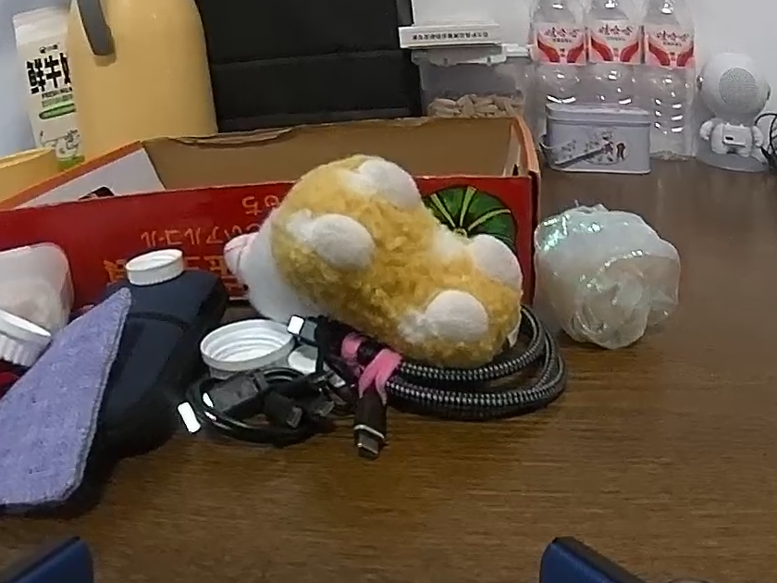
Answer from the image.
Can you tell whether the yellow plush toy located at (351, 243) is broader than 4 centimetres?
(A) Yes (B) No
(A) Yes
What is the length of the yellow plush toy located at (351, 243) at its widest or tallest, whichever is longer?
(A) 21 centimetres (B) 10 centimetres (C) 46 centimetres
(B) 10 centimetres
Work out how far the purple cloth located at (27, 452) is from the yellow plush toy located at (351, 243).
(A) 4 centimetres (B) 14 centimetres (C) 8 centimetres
(B) 14 centimetres
